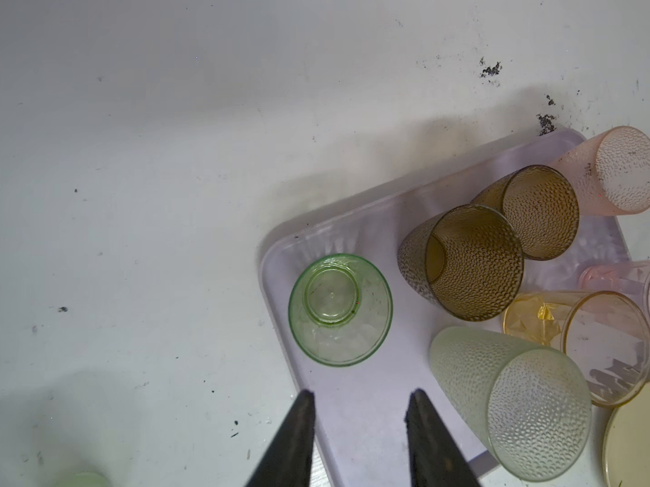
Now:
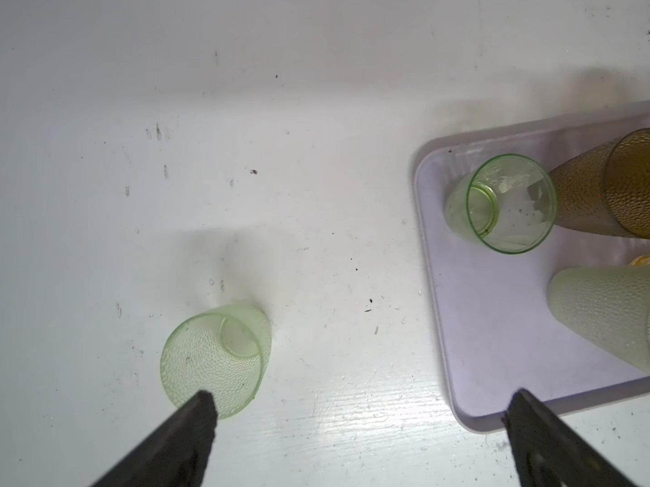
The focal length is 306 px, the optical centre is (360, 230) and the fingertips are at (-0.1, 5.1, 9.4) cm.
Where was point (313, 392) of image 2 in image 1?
out of view
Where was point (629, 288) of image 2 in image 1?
[478, 367]
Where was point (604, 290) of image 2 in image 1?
[462, 366]
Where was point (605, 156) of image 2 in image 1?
[424, 243]
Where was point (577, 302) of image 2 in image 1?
[445, 378]
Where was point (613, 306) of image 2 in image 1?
[467, 386]
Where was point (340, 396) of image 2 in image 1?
out of view
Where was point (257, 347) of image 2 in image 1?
out of view
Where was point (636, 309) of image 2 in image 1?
[481, 394]
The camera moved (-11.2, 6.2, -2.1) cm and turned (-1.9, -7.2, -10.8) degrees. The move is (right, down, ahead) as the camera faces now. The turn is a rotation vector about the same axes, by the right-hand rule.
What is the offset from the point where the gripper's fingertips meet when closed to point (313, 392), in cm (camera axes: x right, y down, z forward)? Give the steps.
Same point in image 1: out of view, so can't triangulate
Depth ≈ 30.3 cm
Right of the camera ≈ -4.7 cm
Down from the camera ≈ 15.0 cm
Offset = (right, down, depth) - fingertips = (-4.7, 15.0, 30.3) - (-0.1, 5.1, 9.4) = (-4.6, 9.9, 20.9) cm
Would closing now pinch that exact spot? no
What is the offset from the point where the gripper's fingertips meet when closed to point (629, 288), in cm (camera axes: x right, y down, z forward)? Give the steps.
Same point in image 1: (478, 367)
Lens distortion: small
Corrected for the turn = (478, 367) rotated by (1.9, 7.2, 10.8) degrees = (493, 386)
Parallax in x = 493 - 629 = -136 px
Pixels from centre = 493 - 360 = 133 px
Depth = (focal length · move right - pixels from centre · move ahead) / parallax = (306 · (-11.2) - 133 · (-2.1)) / (-136) = (-3427.2 - (-279.3)) / (-136) = -3147.9 / (-136) = 23.1 cm
Right of the camera ≈ 20.3 cm
Down from the camera ≈ 4.1 cm
Offset = (right, down, depth) - fingertips = (20.3, 4.1, 23.1) - (-0.1, 5.1, 9.4) = (20.4, -1.0, 13.7) cm
Would closing now pinch that exact spot? no
